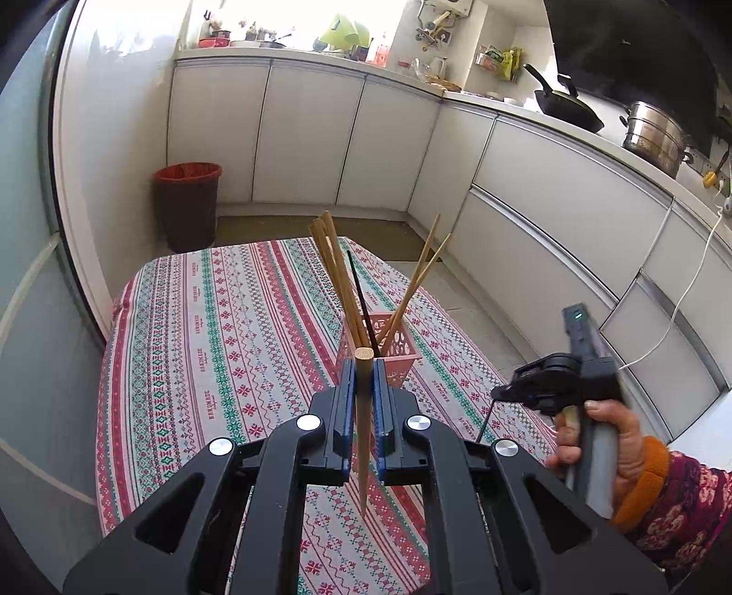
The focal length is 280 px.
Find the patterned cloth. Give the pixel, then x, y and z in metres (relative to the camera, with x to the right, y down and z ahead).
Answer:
(219, 329), at (-0.224, 0.046, 0.390)

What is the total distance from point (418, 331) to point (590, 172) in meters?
0.706

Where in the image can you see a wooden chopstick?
(365, 412)

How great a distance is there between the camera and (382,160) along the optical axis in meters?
1.248

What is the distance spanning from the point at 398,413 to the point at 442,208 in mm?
1276

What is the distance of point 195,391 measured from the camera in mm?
302

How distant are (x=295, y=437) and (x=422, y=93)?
1431 millimetres

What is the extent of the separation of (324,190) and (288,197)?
17.0cm

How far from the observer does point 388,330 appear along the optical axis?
1.161ft

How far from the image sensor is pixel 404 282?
2.005 ft

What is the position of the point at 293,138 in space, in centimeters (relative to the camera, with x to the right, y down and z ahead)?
(-31.1, -68.6, 103.4)

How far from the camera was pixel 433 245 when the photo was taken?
1336mm

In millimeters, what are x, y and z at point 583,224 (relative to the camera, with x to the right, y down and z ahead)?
(638, -221, 623)

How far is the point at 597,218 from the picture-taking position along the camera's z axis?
577 millimetres

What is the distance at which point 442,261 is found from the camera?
51.91 inches

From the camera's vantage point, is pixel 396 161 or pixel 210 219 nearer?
pixel 210 219

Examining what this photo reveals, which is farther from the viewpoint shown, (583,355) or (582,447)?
(583,355)

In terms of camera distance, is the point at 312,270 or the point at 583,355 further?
the point at 312,270

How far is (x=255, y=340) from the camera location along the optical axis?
0.395 metres
